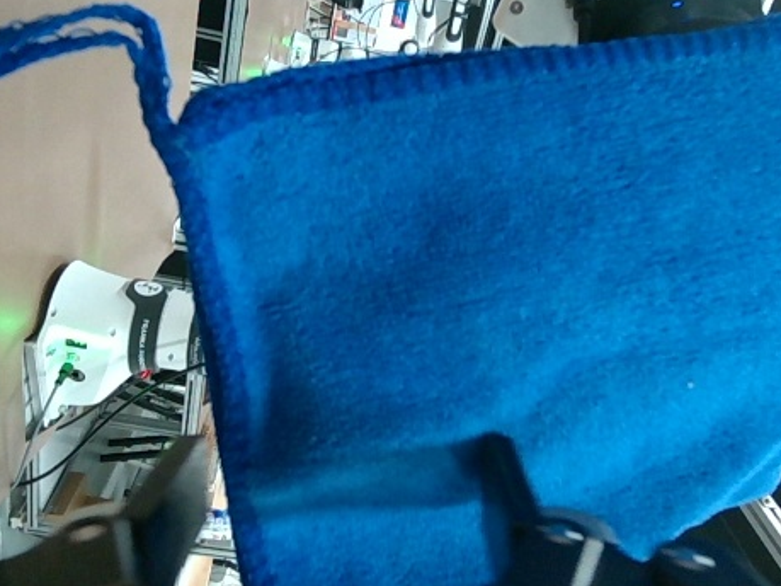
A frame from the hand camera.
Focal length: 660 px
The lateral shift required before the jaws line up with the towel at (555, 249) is 49 mm right.
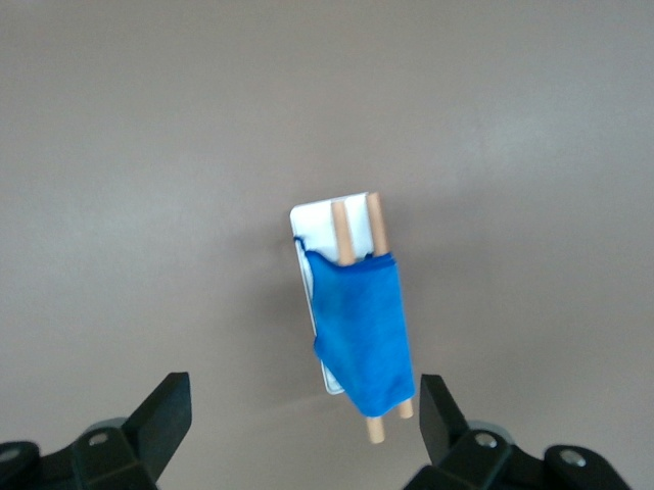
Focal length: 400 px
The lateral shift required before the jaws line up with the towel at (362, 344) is 40 mm right.
